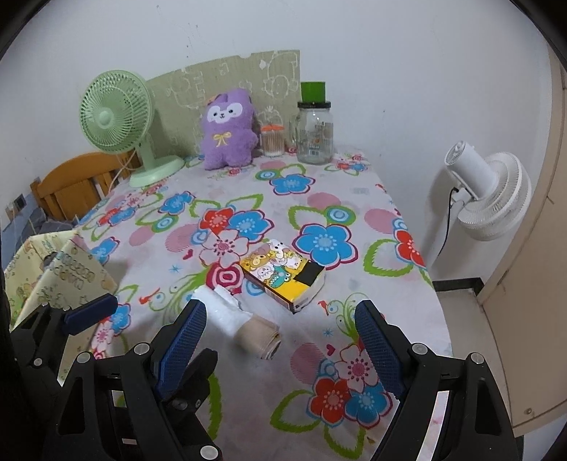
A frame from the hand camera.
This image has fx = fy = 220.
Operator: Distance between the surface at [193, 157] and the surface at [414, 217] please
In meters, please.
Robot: ~0.773 m
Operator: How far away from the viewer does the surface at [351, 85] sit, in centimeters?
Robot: ~48.5 cm
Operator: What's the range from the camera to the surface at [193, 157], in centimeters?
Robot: ~62.1 cm
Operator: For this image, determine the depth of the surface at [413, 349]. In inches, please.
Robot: ~2.6 in
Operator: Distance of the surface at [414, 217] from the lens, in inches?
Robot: ~27.9 in
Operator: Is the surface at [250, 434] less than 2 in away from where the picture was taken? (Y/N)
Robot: N
